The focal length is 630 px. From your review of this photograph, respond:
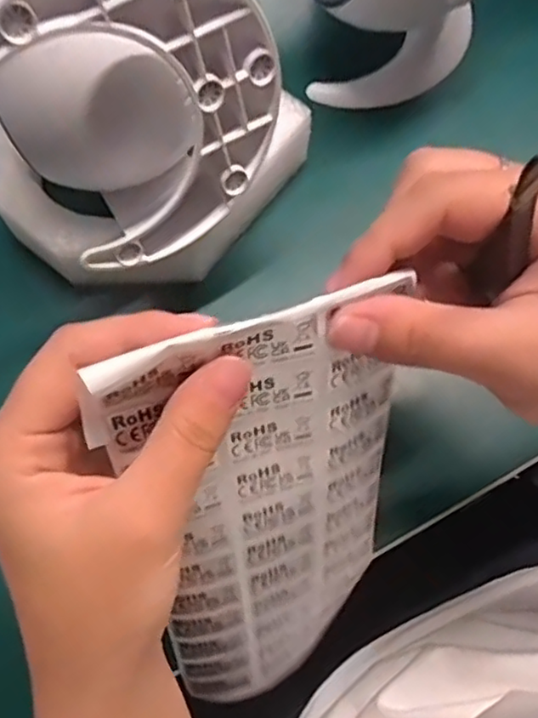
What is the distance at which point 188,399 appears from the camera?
0.177 m

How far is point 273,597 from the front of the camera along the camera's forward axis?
259 millimetres

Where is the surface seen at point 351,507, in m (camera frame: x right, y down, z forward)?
(0.034, 0.062, 0.254)

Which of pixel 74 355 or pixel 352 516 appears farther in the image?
pixel 352 516

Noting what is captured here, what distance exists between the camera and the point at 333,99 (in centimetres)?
37.9

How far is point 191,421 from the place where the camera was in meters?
0.176

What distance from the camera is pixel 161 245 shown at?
1.041ft

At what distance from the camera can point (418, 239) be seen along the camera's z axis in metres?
0.189

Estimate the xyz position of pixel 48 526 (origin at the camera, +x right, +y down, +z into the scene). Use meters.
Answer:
(-0.063, 0.048, 0.174)

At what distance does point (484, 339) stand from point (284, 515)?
0.098 m

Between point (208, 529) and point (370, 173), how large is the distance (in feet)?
0.822

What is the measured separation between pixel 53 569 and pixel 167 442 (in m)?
0.052

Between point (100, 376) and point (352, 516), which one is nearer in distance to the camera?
point (100, 376)

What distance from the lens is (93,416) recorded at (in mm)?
182

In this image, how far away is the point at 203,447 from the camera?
6.99 inches

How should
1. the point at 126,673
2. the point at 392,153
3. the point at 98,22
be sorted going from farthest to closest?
the point at 392,153, the point at 98,22, the point at 126,673

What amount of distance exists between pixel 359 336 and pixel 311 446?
5.1 cm

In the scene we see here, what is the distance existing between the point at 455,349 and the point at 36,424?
4.80 inches

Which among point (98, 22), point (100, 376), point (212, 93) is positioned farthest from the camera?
point (212, 93)

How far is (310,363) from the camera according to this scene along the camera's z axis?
0.196m

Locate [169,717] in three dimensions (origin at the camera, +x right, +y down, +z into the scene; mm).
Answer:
(-36, 130, 212)

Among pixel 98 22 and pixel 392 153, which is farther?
pixel 392 153

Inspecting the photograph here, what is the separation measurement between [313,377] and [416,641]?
0.252 metres
